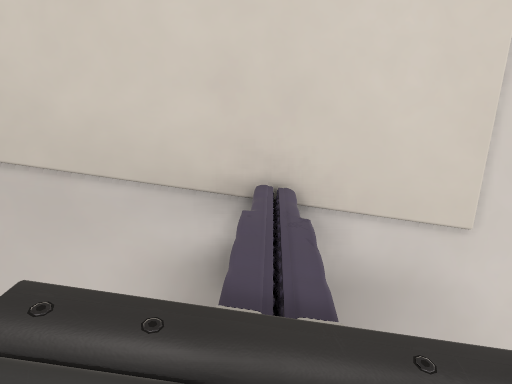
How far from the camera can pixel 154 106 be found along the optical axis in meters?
0.203

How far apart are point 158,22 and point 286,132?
4.09 inches

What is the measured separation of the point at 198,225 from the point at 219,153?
0.163 ft

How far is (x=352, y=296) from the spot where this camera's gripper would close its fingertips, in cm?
8.3

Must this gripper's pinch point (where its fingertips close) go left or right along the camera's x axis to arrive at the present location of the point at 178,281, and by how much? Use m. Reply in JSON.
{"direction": "left", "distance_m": 0.063}

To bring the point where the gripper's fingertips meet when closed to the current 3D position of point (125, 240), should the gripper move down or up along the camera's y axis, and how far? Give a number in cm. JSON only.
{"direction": "down", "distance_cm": 2.5}

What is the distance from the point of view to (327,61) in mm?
200

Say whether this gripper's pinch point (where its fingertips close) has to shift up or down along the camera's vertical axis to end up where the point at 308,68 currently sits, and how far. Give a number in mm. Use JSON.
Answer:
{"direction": "up", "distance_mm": 84}

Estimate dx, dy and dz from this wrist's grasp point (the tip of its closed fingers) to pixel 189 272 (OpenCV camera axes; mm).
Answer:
(-55, 46, 8)

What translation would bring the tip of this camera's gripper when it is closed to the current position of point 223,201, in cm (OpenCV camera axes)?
(-3.2, -0.1, 0.4)

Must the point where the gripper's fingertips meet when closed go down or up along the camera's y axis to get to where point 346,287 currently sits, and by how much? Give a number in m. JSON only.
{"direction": "down", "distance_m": 0.056}

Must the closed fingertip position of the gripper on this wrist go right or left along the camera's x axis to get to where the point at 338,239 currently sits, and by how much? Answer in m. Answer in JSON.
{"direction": "right", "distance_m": 0.043}

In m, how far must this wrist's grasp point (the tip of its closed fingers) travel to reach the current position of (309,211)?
0.025

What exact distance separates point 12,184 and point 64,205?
0.037 meters

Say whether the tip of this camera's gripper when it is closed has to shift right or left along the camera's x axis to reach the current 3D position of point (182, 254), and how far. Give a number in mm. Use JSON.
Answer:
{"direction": "left", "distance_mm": 60}

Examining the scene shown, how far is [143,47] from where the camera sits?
0.200 meters

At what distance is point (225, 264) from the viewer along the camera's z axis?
0.215 meters

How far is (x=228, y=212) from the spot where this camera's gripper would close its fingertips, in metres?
0.030

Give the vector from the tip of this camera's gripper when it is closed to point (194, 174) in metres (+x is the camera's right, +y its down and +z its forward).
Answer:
(-0.050, -0.019, -0.001)

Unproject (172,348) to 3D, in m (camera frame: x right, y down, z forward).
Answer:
(-0.017, 0.031, 0.064)
